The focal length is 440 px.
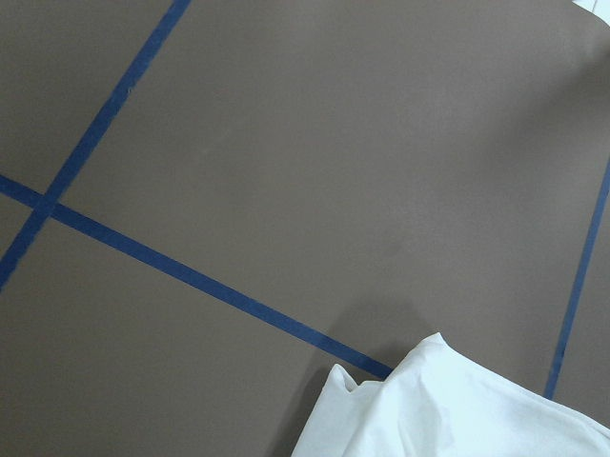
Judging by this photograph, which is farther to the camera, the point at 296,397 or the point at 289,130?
the point at 289,130

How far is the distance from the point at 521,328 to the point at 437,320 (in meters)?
0.081

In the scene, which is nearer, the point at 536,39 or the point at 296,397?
the point at 296,397

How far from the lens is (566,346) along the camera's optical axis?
1.228 ft

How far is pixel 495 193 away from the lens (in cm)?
37.2

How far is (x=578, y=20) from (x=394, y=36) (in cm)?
21.2

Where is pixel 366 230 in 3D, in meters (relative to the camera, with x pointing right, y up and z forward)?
(0.046, 0.000, 0.331)

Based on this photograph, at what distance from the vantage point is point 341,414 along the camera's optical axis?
0.979 feet

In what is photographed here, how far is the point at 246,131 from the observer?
31.4 cm

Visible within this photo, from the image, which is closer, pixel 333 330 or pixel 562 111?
pixel 333 330

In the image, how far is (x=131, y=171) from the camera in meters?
0.287

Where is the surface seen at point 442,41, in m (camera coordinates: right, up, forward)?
(0.117, 0.162, 0.377)

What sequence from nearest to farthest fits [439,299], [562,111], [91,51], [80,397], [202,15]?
1. [80,397]
2. [91,51]
3. [202,15]
4. [439,299]
5. [562,111]

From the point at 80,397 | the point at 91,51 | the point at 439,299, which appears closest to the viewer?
the point at 80,397

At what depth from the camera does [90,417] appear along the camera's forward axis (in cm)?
26.1

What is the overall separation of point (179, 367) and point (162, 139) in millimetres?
149

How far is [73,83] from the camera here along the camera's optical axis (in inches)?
11.17

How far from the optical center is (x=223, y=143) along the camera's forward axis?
1.010ft

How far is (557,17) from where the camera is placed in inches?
16.66

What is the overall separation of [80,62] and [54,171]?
7.5 centimetres

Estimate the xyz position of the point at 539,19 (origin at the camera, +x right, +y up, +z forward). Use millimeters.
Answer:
(221, 200, 416)

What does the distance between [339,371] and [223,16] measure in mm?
266

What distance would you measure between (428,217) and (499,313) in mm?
98
